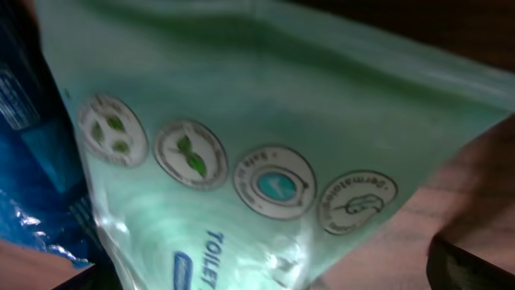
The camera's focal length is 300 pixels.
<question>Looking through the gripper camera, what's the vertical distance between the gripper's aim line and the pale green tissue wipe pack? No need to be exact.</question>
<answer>Up: 5 cm</answer>
